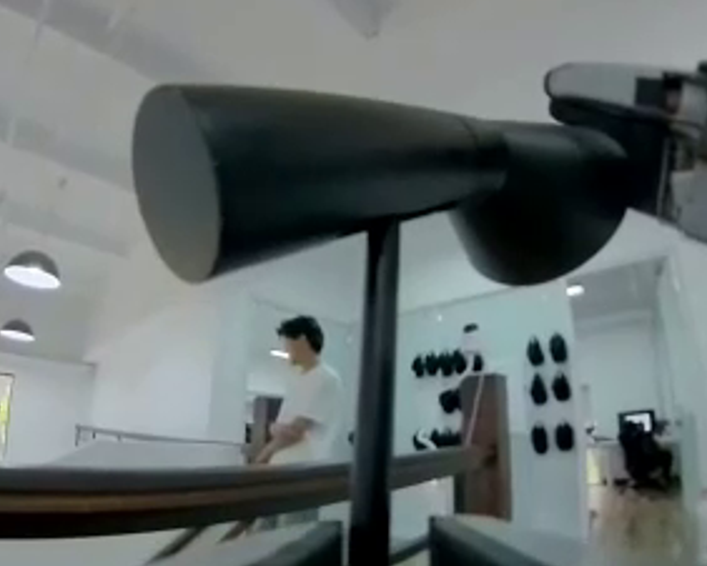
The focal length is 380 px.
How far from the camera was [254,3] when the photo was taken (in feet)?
7.892

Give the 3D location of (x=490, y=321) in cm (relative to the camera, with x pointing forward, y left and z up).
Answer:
(353.2, -133.1, -36.3)

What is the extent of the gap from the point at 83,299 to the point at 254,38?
17.535 ft

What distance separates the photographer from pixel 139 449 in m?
1.706

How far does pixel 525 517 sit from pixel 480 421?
2.347 meters

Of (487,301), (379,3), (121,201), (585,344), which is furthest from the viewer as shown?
(585,344)

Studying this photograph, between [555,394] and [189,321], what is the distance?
11.658 ft

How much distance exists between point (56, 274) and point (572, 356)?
4.808 m

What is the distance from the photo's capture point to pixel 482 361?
3.458 metres

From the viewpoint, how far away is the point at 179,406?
3.365 m

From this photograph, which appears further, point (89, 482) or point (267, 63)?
point (267, 63)

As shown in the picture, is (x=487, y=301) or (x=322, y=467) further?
(x=487, y=301)

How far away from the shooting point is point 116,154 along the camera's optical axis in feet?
12.040

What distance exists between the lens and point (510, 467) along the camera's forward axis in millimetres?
1300

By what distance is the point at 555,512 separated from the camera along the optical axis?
262.6 centimetres

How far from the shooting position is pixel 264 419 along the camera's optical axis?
2167 mm

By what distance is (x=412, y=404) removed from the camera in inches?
148.41

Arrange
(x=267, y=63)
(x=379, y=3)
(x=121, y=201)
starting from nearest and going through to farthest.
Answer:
(x=379, y=3)
(x=267, y=63)
(x=121, y=201)

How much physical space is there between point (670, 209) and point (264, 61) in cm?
334.5

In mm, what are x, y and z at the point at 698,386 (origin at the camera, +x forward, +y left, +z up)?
(2209, -2670, -731)

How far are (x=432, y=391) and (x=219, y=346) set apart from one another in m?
2.129

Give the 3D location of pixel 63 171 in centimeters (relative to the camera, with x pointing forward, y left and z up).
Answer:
(357.5, 313.3, 128.7)

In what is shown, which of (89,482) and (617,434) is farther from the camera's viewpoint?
(617,434)
